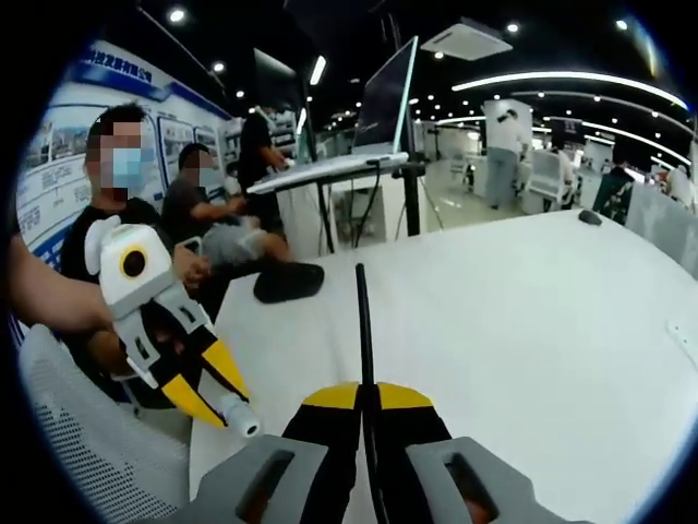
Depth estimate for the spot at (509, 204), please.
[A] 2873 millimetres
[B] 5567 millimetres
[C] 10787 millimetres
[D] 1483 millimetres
A
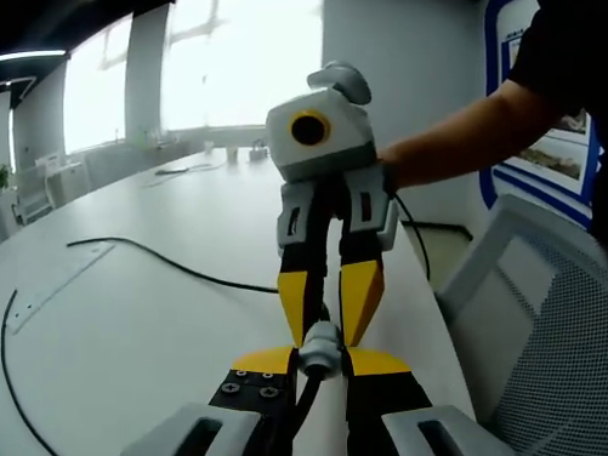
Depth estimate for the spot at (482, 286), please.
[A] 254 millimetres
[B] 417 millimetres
A
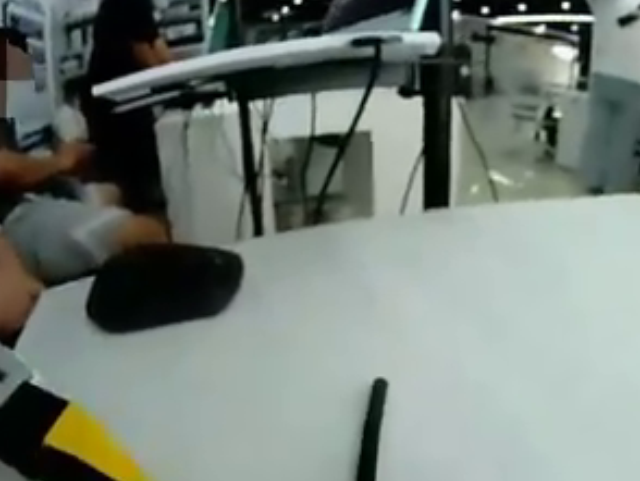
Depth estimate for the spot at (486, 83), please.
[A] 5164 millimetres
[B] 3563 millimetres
A
